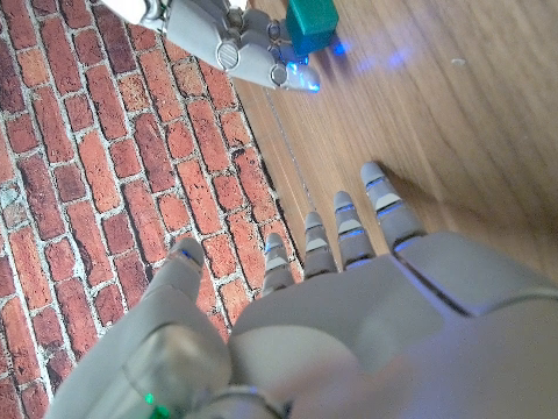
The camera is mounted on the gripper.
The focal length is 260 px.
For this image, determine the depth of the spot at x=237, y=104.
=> Around 27.1 in
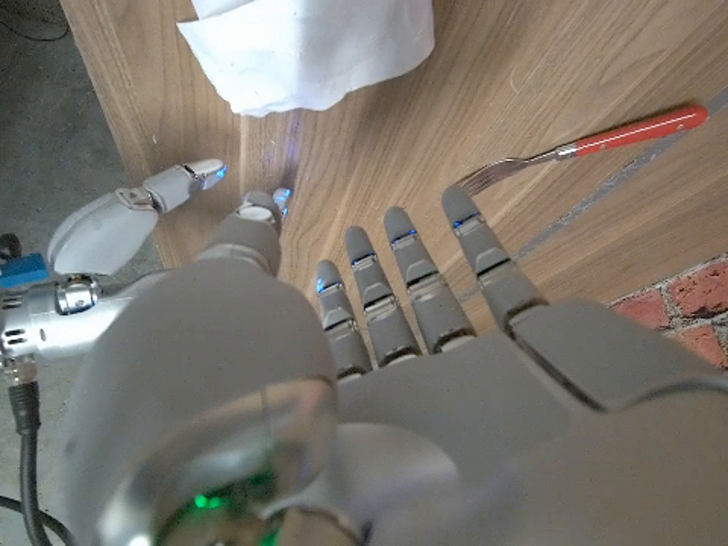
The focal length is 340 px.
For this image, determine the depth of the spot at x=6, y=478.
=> Around 24.4 in
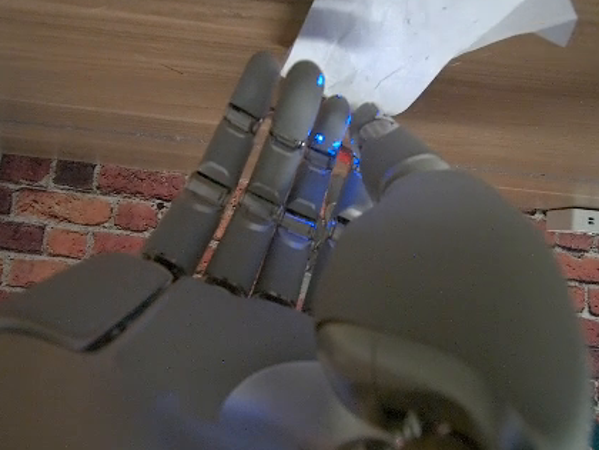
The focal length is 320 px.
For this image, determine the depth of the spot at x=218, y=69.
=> Around 10.1 in
